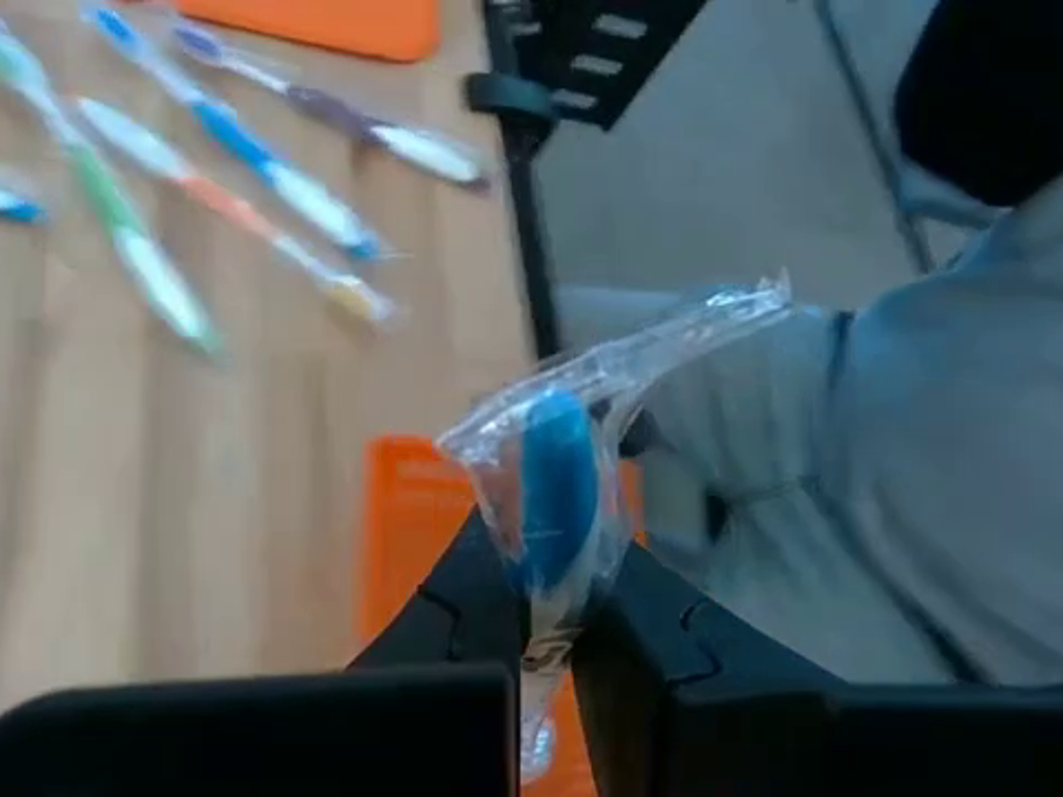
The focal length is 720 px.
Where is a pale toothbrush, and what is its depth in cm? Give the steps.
Location: (129, 136)
Edge pixels: (78, 100), (387, 319)
Size in pixels = sqrt((387 - 78)**2 + (319 - 100)**2) = 379 px
Real size ~ 17.6 cm
Depth = focal length * real size / size in pixels = 720 * 17.6 / 379 = 33.4 cm
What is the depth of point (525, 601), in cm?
7.6
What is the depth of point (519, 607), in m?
0.074
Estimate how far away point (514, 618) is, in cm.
7.1
